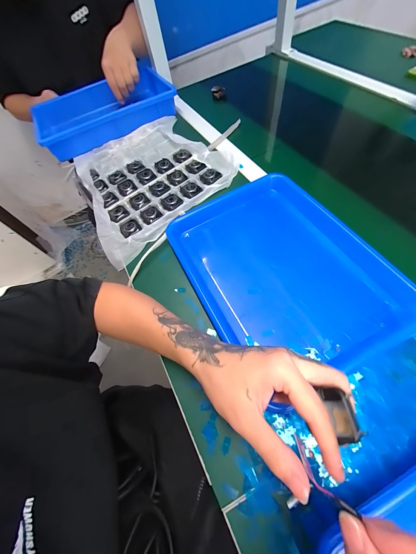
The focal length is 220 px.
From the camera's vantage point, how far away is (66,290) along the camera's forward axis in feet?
0.959

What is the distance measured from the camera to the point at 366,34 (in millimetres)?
801

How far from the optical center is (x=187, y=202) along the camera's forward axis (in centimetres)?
43.0

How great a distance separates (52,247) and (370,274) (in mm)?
1579

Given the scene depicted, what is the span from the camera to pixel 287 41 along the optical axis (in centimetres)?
67.7

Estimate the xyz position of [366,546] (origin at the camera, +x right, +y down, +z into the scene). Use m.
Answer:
(0.089, 0.151, 0.121)

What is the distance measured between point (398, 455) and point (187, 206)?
0.456 m

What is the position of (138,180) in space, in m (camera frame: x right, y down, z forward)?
(-0.160, -0.221, 0.492)

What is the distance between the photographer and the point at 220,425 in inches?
10.38

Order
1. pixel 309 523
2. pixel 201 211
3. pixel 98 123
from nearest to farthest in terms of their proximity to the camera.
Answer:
pixel 309 523 < pixel 201 211 < pixel 98 123

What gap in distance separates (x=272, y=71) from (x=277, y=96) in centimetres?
7.9

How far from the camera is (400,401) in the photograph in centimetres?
24.6

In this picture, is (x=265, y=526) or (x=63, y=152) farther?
(x=63, y=152)

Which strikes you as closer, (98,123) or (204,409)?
(204,409)

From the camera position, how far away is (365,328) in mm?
287

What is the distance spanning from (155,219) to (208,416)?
339mm

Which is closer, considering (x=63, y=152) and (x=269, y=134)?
(x=63, y=152)

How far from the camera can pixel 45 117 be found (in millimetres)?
690

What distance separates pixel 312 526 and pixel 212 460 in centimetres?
10.9

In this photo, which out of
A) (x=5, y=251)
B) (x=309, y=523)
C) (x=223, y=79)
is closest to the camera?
(x=309, y=523)

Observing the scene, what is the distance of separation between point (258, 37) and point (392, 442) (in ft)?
5.789

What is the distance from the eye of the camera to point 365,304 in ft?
1.014

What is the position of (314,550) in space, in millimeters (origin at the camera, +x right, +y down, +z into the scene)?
(99, 256, 202)
